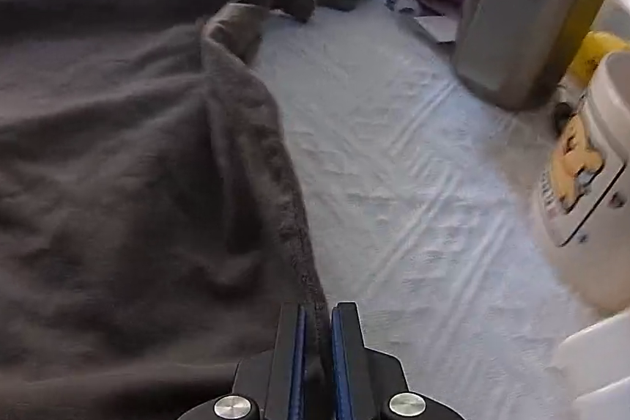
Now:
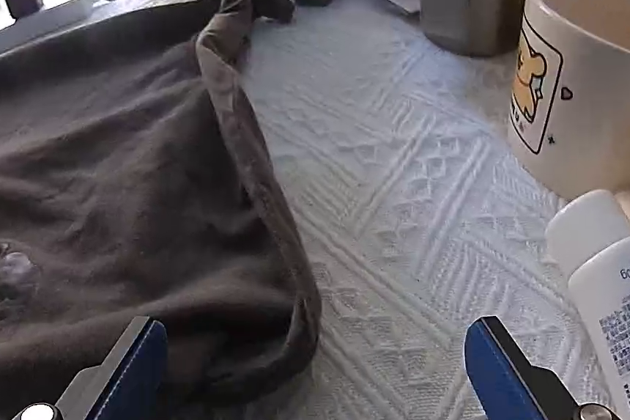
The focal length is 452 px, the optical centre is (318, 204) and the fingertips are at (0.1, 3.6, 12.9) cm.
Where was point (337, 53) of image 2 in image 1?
[356, 73]
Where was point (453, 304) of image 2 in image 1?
[456, 404]
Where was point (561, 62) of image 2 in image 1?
[622, 168]
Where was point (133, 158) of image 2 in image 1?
[115, 166]
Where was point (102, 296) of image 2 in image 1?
[67, 347]
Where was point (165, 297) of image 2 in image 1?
[142, 360]
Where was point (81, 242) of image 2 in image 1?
[45, 265]
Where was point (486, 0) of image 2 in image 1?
[531, 53]
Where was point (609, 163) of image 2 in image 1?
out of view
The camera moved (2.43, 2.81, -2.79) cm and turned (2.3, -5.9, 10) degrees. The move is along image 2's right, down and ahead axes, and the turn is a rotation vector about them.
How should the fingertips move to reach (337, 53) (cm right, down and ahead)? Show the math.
Same point in image 1: (356, 73)
Lens distortion: small
Without the rotation = (356, 73) rotated by (-2.3, 5.9, -10) degrees = (381, 82)
Disparity in x = 381 - 337 = 44 px
Pixels from centre = 381 - 318 = 63 px
Depth = (focal length · move right - pixels from centre · move ahead) / disparity = (452 · 2.43 - 63 · (-2.79)) / 44 = (1098.36 - (-175.77)) / 44 = 1274.13 / 44 = 29.0 cm
Right of the camera ≈ 1.3 cm
Down from the camera ≈ -10.1 cm
Offset = (right, down, depth) - fingertips = (1.3, -10.1, 29.0) - (0.1, 3.6, 12.9) = (1.2, -13.7, 16.1) cm
Between the fingers? no
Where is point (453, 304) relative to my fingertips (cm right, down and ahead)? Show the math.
Same point in image 1: (456, 404)
Lens distortion: too large to triangulate
Estimated depth ≈ 16.3 cm
Right of the camera ≈ 5.1 cm
Down from the camera ≈ 3.8 cm
Offset = (right, down, depth) - fingertips = (5.1, 3.8, 16.3) - (0.1, 3.6, 12.9) = (5.0, 0.2, 3.4) cm
Between the fingers? no
